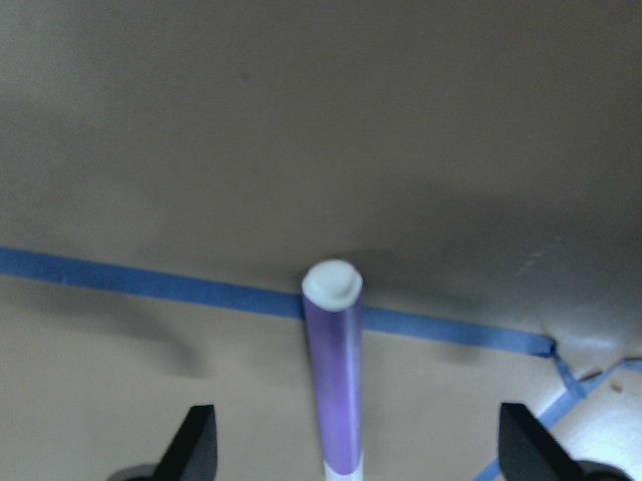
Input: Fingertips to the white-capped purple pen: how far?
Output: 5.8cm
